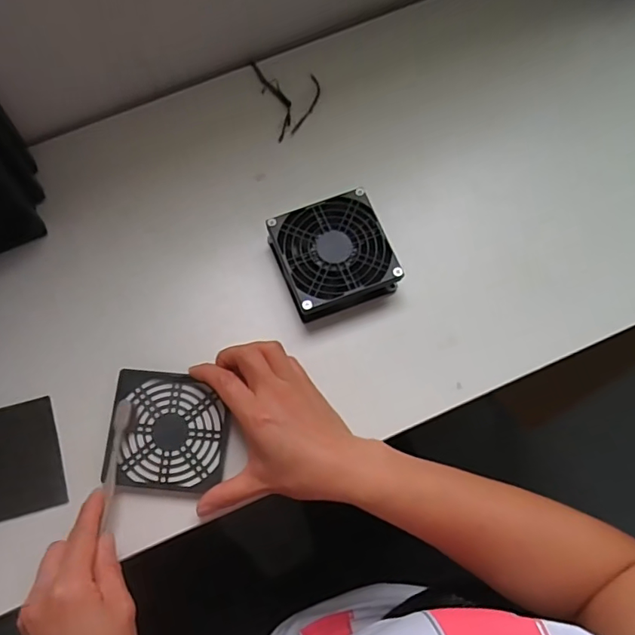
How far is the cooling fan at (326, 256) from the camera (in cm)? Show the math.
Edge pixels: (282, 274), (387, 238)
Physical size ≈ 9.9 cm
Size in the image = √((387 - 282)² + (274 - 238)²) = 111 px
Focal length ≈ 510 px
Distance = focal length · physical size / size in the image = 510 · 9.9 / 111 = 45.5 cm
